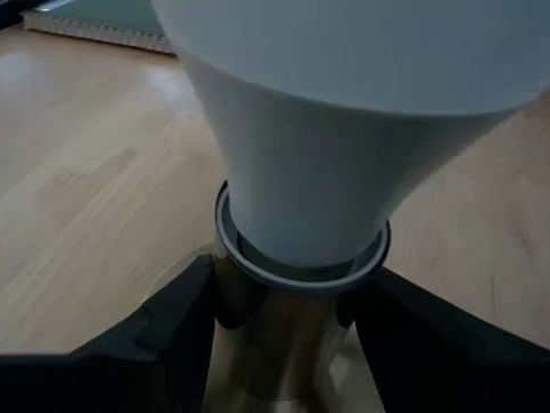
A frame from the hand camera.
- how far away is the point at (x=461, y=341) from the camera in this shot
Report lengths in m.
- around 0.063 m
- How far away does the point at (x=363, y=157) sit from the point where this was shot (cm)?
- around 4.7 cm
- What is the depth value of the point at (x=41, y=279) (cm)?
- around 15.1 cm
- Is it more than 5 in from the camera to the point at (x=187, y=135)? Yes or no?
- yes
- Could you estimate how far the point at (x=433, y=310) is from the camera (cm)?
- around 7.5 cm
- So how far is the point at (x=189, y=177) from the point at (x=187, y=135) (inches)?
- around 1.6 in
